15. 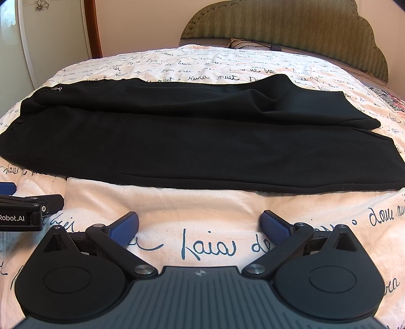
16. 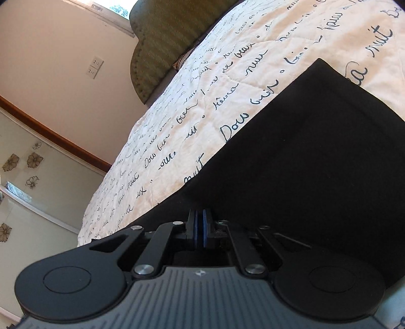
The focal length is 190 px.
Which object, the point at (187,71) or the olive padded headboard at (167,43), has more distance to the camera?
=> olive padded headboard at (167,43)
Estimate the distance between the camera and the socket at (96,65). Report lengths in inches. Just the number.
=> 45.1
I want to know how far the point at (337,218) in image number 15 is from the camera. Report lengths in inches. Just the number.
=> 4.9
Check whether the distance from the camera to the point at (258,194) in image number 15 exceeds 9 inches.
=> No
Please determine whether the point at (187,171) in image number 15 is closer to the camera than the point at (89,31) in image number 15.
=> Yes
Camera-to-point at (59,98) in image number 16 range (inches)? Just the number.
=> 48.4
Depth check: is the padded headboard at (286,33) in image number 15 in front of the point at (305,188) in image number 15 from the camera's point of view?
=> No
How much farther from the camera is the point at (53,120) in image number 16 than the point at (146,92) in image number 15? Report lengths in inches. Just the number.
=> 41.3
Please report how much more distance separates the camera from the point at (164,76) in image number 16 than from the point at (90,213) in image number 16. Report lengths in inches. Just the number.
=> 20.8
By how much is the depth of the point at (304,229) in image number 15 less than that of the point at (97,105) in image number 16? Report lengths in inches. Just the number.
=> 50.0
